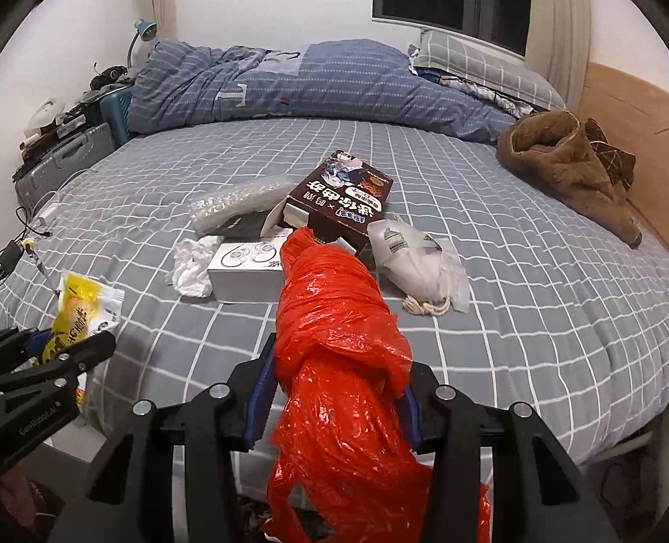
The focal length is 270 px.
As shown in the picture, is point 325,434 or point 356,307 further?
point 356,307

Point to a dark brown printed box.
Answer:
[346,200]

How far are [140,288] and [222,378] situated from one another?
151 mm

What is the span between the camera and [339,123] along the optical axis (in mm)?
767

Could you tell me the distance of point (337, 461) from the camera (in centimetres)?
6.5

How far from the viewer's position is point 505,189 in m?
0.466

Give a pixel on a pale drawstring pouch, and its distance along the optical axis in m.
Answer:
(416, 261), 0.227 m

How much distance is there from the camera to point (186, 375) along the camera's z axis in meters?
0.178

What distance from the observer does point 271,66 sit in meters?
0.713

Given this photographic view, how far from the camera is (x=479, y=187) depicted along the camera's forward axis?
0.458m

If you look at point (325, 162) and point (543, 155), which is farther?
point (543, 155)

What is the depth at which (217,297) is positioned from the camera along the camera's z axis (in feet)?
0.771

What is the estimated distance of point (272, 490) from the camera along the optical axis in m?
0.068

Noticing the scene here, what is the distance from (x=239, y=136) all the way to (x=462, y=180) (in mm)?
596

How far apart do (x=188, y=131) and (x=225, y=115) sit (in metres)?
0.150

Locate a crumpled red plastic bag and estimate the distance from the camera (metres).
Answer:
(329,322), 0.099 metres

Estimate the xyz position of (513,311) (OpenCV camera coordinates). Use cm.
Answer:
(19.0, 4.1, 23.8)

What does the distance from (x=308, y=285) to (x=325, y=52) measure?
974 millimetres

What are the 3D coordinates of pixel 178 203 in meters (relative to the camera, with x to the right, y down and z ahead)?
(-0.249, -0.109, 0.368)

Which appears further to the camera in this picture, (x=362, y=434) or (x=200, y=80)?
(x=200, y=80)
